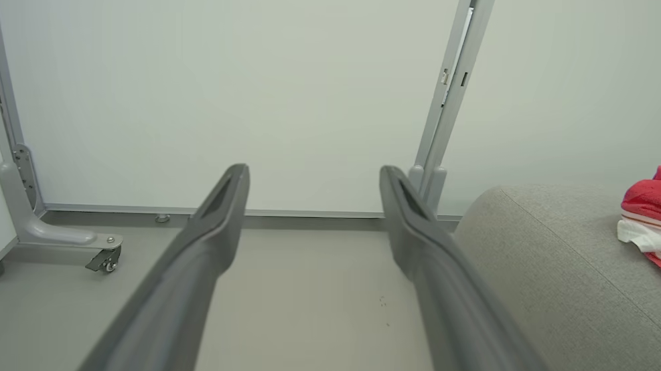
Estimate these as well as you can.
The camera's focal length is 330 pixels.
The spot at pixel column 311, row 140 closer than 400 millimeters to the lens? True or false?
false
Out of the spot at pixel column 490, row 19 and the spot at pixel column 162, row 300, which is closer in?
the spot at pixel column 162, row 300
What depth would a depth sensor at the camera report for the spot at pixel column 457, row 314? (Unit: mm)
Around 67 millimeters.
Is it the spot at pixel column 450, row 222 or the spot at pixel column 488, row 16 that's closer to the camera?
The nearer one is the spot at pixel column 488, row 16.
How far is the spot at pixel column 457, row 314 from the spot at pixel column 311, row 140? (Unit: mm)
Roughly 758 millimeters.
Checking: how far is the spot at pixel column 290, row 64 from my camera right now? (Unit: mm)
I'd say 706 millimeters.
